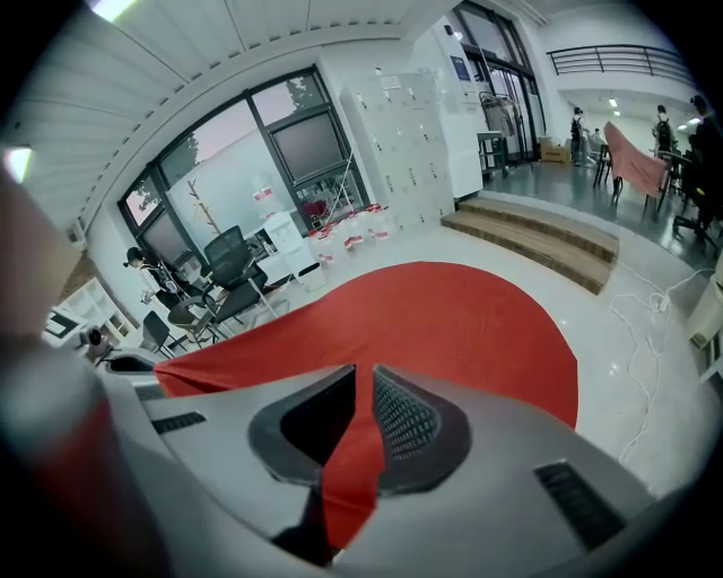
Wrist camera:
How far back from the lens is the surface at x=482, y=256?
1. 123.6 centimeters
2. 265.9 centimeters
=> 1
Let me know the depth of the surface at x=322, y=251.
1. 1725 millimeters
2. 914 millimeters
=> 1
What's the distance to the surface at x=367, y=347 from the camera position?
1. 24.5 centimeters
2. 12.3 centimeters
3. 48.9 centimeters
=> 1
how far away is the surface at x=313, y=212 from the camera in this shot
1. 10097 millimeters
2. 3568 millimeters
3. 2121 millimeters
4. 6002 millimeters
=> 3
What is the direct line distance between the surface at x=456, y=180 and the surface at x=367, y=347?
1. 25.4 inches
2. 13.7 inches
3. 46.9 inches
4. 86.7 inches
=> 4
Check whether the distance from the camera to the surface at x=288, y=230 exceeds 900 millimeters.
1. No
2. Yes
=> 2
